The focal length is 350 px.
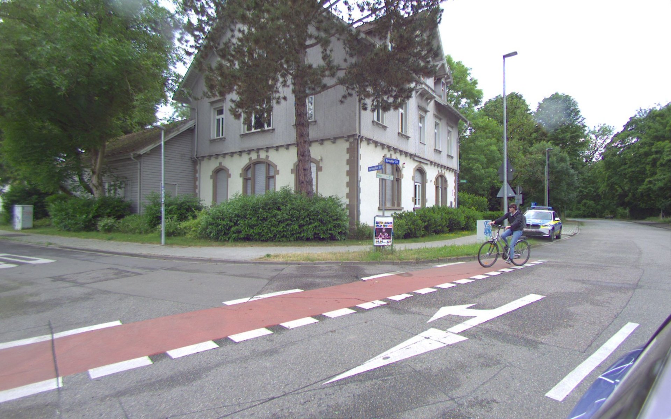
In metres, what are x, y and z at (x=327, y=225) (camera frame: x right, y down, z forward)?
(-0.14, 0.77, 13.75)

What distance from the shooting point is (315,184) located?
1790 centimetres

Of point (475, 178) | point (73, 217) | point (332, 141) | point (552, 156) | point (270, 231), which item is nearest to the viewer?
point (270, 231)

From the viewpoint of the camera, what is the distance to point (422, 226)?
56.2 feet

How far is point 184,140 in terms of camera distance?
23.5 metres

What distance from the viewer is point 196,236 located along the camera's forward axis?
48.5 feet

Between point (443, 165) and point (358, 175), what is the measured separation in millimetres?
12300

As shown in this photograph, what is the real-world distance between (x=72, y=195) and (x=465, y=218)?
24.1m

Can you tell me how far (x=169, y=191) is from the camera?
22573 millimetres

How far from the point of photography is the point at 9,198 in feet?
84.9

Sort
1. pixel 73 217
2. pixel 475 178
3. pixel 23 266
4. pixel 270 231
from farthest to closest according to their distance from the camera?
pixel 475 178, pixel 73 217, pixel 270 231, pixel 23 266

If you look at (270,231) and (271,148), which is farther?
(271,148)

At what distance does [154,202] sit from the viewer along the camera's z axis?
17763 millimetres

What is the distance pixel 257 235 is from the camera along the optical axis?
44.2 feet

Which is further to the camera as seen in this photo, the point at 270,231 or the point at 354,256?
the point at 270,231

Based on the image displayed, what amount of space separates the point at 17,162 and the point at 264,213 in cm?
1836

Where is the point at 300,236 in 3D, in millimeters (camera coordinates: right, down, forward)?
(-1212, 1189, 13754)

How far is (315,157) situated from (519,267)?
1104cm

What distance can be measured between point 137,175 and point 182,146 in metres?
3.52

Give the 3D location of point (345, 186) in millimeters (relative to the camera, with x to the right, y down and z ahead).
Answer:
(695, -863, 16630)

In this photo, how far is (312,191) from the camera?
708 inches

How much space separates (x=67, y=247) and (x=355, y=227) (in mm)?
11775

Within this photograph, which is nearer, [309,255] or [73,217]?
[309,255]
